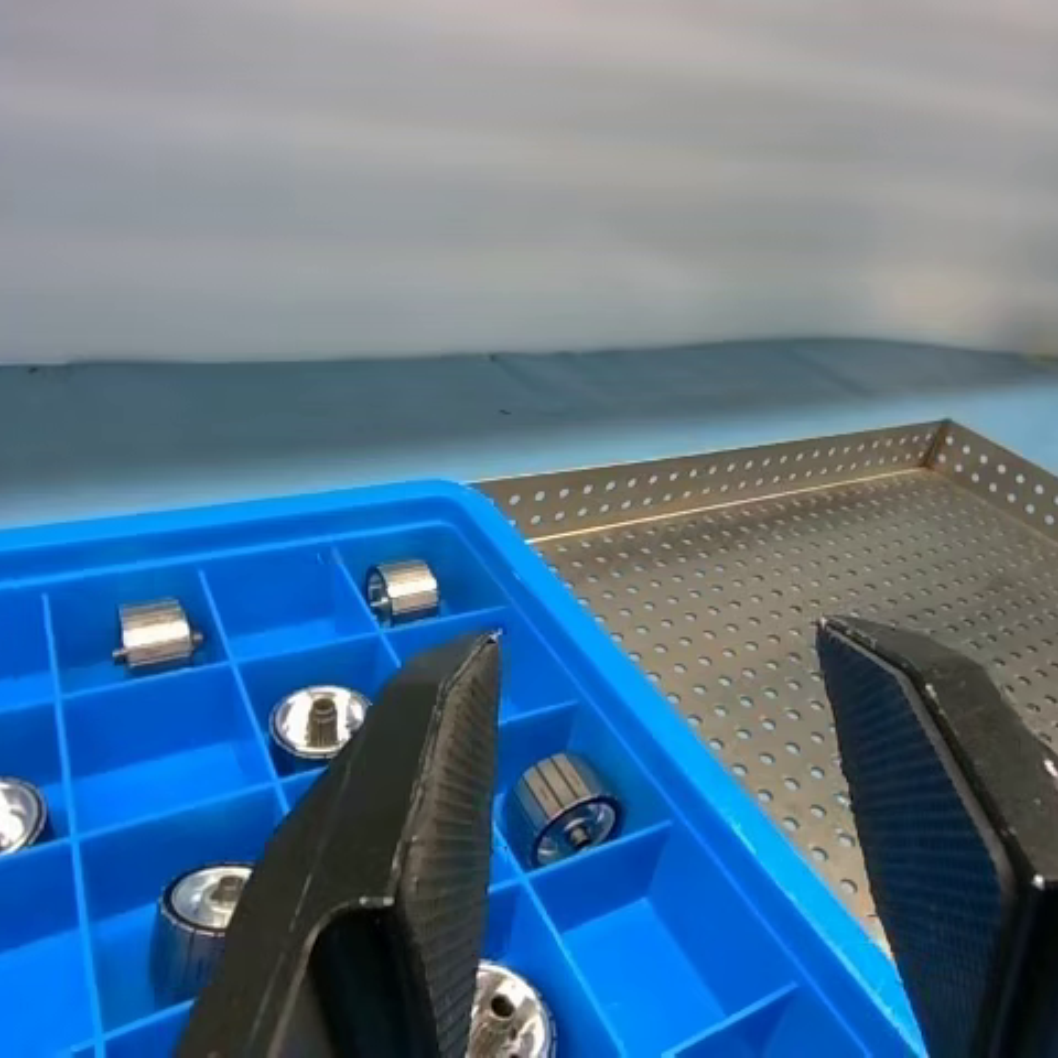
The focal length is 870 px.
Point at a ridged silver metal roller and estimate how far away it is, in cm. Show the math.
Location: (404, 589)
Opposite edges: (366, 598), (438, 584)
Size in pixels = √((438 − 366)² + (598 − 584)²) = 73 px
Actual size ≈ 3.1 cm
Depth = focal length × actual size / size in pixels = 870 × 3.1 / 73 = 36.9 cm
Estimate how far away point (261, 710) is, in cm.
31.0
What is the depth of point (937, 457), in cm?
65.4
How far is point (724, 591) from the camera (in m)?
0.464
